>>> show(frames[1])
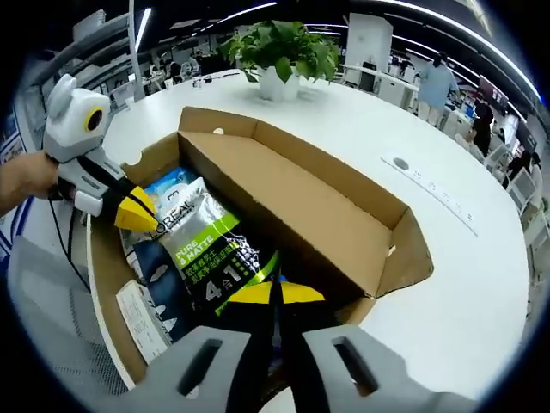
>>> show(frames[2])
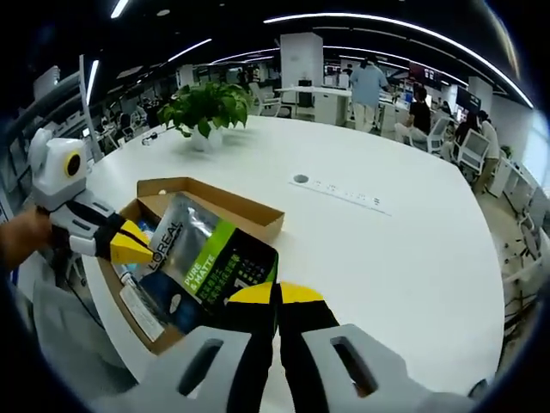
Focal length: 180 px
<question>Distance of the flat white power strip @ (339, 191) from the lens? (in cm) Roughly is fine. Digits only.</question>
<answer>44</answer>
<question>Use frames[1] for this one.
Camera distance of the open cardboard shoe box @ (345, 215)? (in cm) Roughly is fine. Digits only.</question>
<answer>18</answer>
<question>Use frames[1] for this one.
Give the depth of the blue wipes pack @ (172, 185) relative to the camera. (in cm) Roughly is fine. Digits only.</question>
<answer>23</answer>
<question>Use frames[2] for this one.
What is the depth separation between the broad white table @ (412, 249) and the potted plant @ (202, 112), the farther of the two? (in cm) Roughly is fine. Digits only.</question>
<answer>26</answer>
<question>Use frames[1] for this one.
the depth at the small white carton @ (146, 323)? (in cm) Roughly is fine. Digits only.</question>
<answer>9</answer>
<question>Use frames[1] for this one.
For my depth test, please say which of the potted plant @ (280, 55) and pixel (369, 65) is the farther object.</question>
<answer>pixel (369, 65)</answer>
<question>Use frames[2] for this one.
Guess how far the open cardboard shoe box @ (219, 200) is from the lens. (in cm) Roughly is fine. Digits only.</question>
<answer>39</answer>
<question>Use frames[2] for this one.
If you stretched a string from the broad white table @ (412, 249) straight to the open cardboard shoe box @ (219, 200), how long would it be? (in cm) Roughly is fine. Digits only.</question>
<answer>44</answer>
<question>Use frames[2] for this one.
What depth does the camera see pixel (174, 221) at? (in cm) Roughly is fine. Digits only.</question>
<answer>16</answer>
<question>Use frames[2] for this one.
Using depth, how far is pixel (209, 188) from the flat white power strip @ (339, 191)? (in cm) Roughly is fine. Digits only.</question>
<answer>32</answer>
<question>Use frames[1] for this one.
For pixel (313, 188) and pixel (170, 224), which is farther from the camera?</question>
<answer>pixel (313, 188)</answer>
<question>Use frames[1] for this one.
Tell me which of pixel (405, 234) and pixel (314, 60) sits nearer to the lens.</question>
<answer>pixel (405, 234)</answer>
